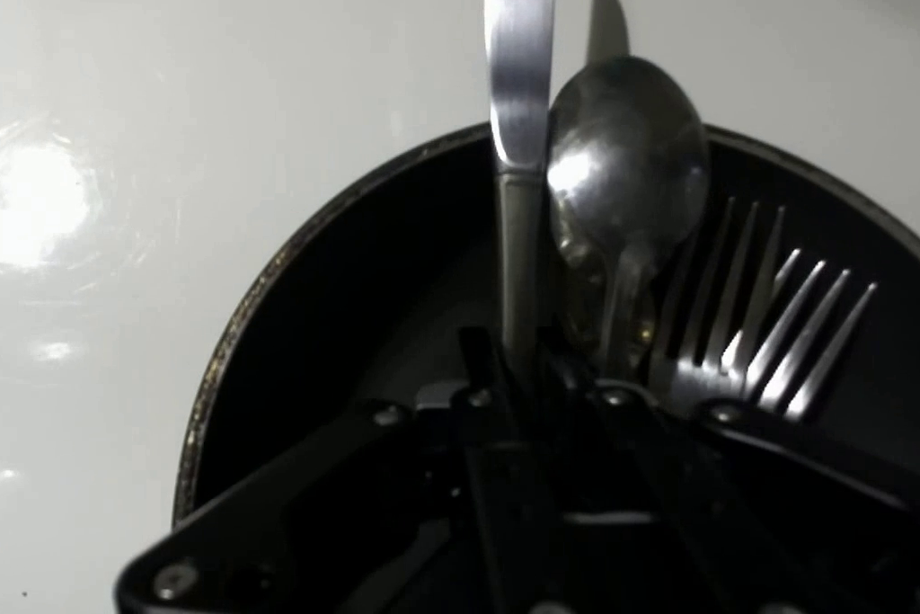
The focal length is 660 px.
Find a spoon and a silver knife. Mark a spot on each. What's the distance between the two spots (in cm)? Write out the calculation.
Spoon: at (628, 146), depth ≈ 16.3 cm
Silver knife: at (520, 101), depth ≈ 15.8 cm
Difference in the image plane ≈ 2.9 cm
Depth difference = 16.3 - 15.8 = 0.5 cm
Total distance = √(difference in the image plane² + depth difference²) = √(2.9² + 0.5²) = 2.9 cm
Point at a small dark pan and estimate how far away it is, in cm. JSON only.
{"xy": [247, 313], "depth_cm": 15.5}
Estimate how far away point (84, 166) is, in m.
0.205
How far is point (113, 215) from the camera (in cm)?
20.1
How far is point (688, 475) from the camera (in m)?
0.097
